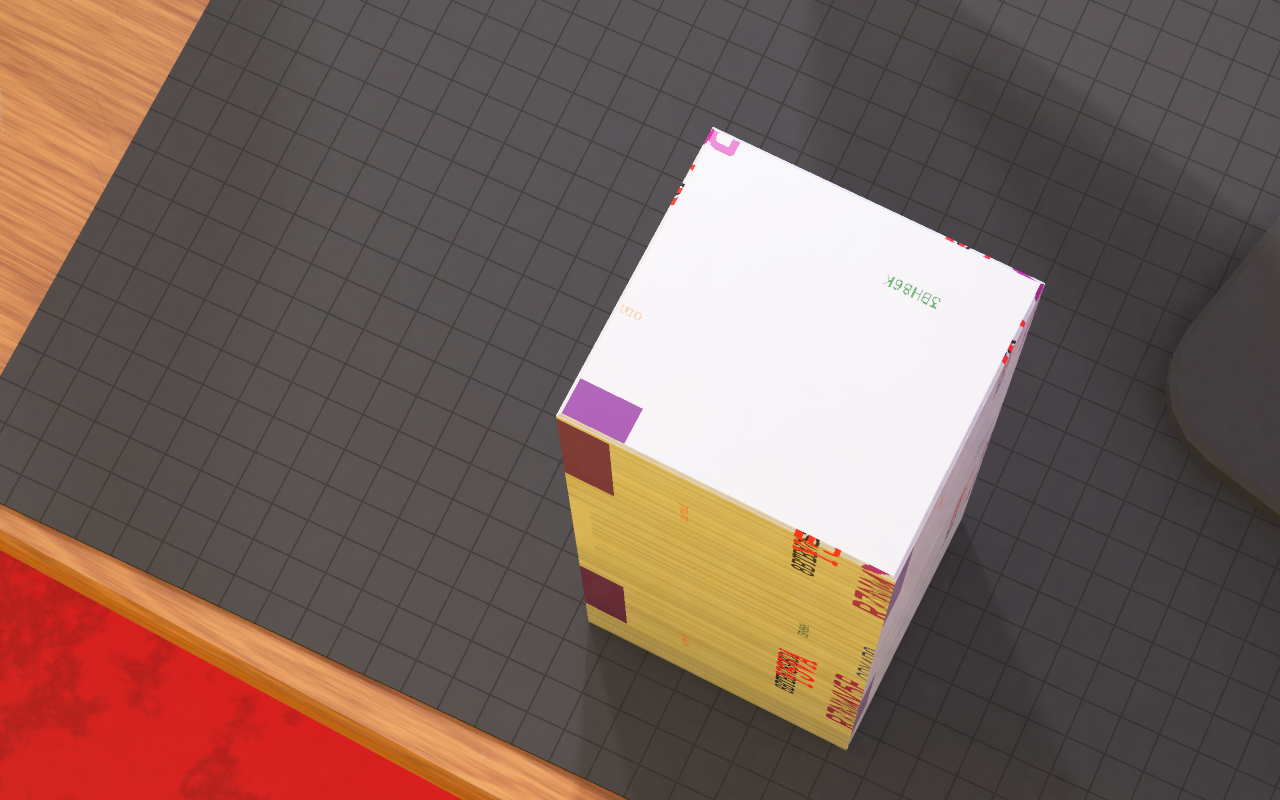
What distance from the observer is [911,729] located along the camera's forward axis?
0.742 m

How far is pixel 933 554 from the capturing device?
2.245 feet

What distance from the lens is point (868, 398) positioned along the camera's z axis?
1.873 ft

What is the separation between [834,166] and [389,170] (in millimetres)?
119

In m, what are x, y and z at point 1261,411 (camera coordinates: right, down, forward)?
(0.159, 0.003, 0.754)

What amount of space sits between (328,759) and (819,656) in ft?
3.165

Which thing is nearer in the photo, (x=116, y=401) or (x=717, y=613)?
(x=717, y=613)

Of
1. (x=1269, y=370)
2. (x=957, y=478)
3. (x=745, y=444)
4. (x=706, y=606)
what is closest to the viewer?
(x=745, y=444)

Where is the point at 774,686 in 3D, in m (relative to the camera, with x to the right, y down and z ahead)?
(0.032, 0.069, 0.710)

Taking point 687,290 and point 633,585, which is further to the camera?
point 633,585

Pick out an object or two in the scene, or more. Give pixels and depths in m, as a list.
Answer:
- box (784, 432): 0.569 m

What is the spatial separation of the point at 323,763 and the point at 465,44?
33.45 inches

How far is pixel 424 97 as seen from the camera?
79.4 centimetres

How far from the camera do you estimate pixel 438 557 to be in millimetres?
757

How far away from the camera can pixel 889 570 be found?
56.1 cm

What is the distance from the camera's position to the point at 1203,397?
29.75 inches

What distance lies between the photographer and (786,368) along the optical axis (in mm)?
573

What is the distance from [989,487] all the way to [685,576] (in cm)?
14.0
